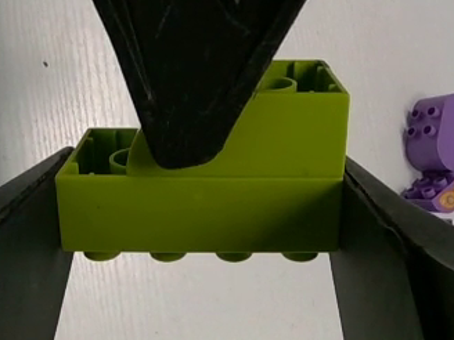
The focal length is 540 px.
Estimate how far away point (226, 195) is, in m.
0.121
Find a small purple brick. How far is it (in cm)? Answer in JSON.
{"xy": [439, 131], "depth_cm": 41.4}
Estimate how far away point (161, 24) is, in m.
0.102
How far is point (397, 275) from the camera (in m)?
0.089
